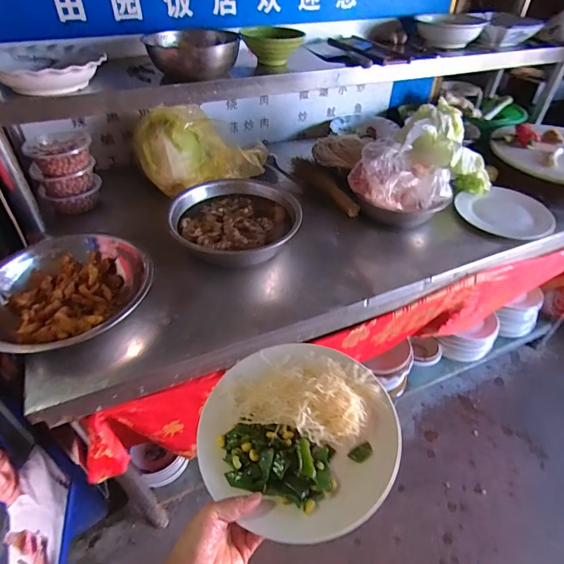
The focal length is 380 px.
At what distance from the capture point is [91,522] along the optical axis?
1.170 metres

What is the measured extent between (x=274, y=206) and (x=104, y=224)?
57.4 cm

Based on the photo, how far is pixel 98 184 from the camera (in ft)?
3.429

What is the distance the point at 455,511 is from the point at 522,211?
98.7cm

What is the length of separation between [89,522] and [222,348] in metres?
0.902

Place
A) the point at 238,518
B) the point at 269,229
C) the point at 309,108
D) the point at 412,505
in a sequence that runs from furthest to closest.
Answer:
the point at 309,108 > the point at 412,505 > the point at 269,229 > the point at 238,518

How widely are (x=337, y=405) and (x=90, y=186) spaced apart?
2.921ft

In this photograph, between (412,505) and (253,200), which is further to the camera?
(412,505)

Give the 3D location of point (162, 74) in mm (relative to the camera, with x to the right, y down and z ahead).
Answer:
(-306, -532, 974)

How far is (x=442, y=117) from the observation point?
3.464ft

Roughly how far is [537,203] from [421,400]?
87.2cm

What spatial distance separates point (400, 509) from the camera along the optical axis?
1266mm

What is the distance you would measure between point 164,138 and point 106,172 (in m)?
0.313

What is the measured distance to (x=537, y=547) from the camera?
3.788 feet

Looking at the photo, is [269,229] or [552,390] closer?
[269,229]

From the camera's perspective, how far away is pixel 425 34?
1315 millimetres

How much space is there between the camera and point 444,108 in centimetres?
107.7

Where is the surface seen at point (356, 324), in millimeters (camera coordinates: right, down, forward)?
(170, 97, 864)

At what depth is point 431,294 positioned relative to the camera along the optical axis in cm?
90.5

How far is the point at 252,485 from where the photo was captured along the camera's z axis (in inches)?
17.32

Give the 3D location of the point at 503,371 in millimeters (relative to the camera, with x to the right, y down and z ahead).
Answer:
(1002, 403, 1717)

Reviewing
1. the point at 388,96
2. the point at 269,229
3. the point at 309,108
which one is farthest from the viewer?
the point at 388,96

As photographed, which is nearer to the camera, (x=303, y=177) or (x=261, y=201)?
(x=261, y=201)
